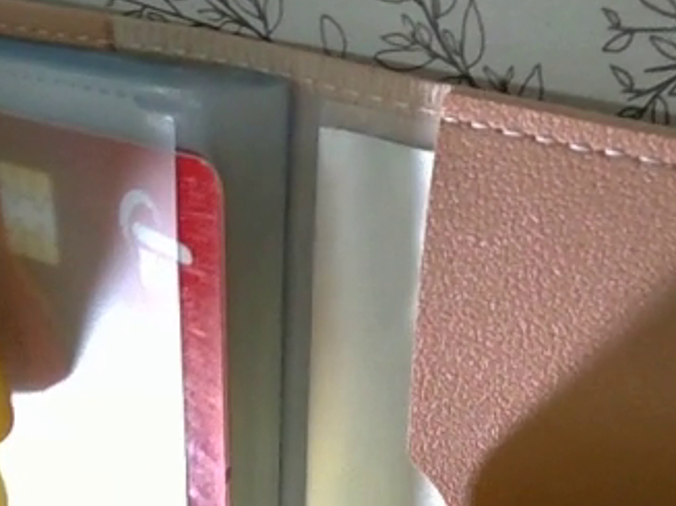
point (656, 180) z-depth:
2.7in
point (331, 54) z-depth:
3.4in
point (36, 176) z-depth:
3.7in
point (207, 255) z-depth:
3.3in
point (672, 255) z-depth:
2.7in
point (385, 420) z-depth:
3.5in
